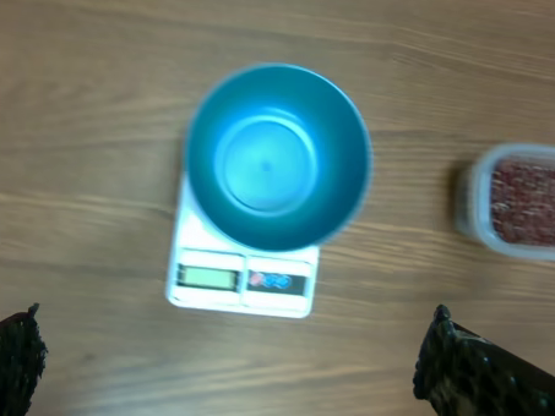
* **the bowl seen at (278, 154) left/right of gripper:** Right
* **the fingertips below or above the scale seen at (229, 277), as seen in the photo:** Below
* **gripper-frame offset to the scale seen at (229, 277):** 0.9 centimeters left, 18.9 centimeters down, 27.0 centimeters forward
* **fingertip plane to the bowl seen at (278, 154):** 32.3 centimeters
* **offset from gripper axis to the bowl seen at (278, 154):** 4.2 centimeters right, 7.2 centimeters down
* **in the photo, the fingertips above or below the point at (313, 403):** Above
